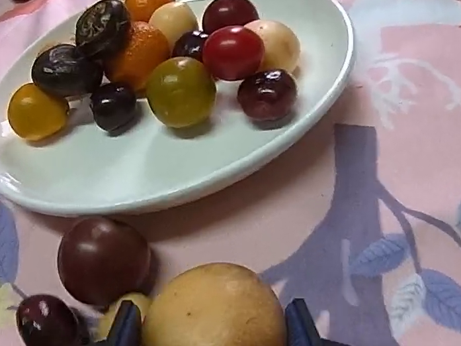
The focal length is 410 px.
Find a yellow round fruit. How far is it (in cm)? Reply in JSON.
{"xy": [215, 332], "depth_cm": 10.2}
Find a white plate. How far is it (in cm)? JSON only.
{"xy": [149, 168], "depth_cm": 21.8}
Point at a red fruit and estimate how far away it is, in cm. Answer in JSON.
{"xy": [233, 51], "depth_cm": 19.9}
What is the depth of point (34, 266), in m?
0.200
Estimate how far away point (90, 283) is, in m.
0.160
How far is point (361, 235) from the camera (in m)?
0.170
